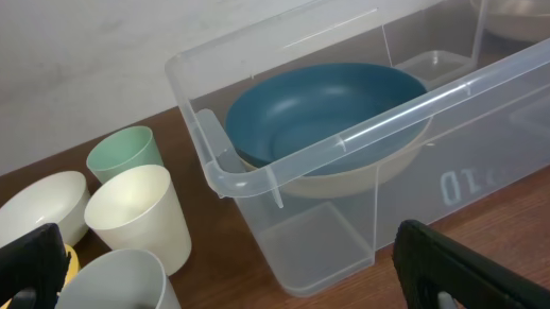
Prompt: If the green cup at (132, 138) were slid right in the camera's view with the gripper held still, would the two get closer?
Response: yes

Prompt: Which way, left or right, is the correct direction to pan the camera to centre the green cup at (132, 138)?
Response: left

